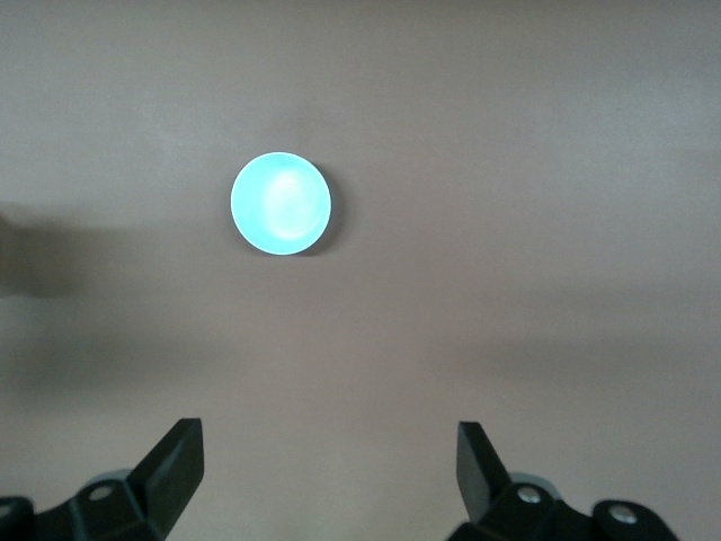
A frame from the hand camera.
* **the spot at pixel (25, 120) distance from lens (centimetres):** 55.6
* **sensor-to-blue bowl at pixel (282, 203) distance (centimetres):** 54.8
* **depth of the spot at pixel (668, 284) (centimetres):** 54.5
* **Distance (the spot at pixel (234, 45), the blue bowl at pixel (282, 203)) (centimetres):** 19.8
* **the spot at pixel (234, 45) distance from lens (centimetres):** 52.6
* **the spot at pixel (331, 45) camera range (centimetres):** 52.0
* **the spot at pixel (394, 417) depth value (centimetres):** 59.9
